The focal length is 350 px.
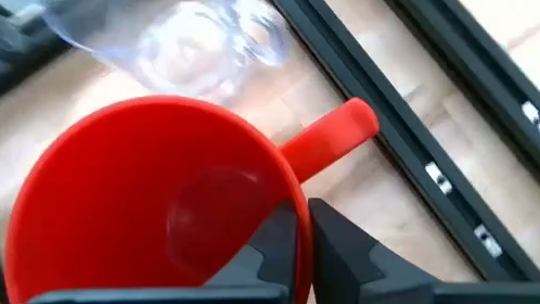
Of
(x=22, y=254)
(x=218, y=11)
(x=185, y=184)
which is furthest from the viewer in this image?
(x=218, y=11)

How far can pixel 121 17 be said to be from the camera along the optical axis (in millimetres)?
219

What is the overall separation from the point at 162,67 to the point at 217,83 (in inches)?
1.45

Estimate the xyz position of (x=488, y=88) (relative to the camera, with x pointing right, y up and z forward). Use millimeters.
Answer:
(113, 33, 180)

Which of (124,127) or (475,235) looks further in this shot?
(475,235)

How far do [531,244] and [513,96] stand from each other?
0.076m

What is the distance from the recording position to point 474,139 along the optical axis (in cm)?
18.7

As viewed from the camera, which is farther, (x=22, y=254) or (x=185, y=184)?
(x=185, y=184)

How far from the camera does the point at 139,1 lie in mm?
218

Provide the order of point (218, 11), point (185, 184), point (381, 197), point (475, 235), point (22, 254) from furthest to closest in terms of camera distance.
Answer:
point (218, 11) → point (381, 197) → point (475, 235) → point (185, 184) → point (22, 254)

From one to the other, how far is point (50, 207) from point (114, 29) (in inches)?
6.02

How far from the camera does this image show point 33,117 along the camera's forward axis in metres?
0.218

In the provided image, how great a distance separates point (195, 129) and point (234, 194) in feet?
0.131

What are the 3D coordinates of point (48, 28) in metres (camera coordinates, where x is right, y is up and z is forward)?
(-0.132, 0.073, 0.207)

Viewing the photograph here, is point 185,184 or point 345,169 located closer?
point 185,184

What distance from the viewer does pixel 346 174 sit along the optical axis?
19.3 centimetres

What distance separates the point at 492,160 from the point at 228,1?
0.570ft

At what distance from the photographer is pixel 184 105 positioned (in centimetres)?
9.9

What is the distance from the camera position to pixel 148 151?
0.120 metres

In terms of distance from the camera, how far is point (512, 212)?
17.9 cm

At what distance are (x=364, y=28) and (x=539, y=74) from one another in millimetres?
97

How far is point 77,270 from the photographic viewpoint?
11.1cm

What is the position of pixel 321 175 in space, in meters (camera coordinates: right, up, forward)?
(0.028, -0.013, 0.194)
